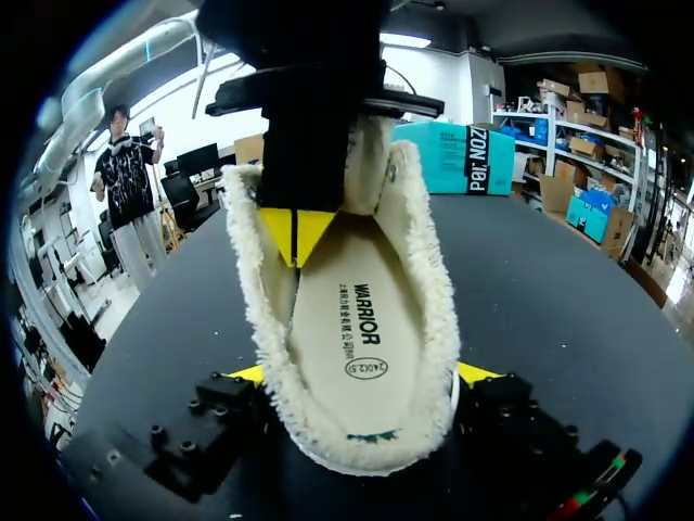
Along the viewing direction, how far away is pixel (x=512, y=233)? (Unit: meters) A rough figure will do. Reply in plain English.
From the viewpoint of this photo, pixel (x=512, y=233) is 0.25 meters away.
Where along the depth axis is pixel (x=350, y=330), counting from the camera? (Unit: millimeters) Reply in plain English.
The distance from the camera to pixel (x=350, y=330) is 100 millimeters.
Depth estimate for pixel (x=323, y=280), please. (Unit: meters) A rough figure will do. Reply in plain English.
Pixel (x=323, y=280) sits 0.12 meters from the camera.
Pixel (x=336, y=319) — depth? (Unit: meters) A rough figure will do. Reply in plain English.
Pixel (x=336, y=319) lies at roughly 0.11 meters from the camera.
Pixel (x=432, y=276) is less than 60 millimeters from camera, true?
No.
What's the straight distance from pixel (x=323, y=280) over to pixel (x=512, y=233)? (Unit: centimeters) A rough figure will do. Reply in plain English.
From pixel (x=323, y=280) to pixel (x=512, y=233) it is 26 centimeters.
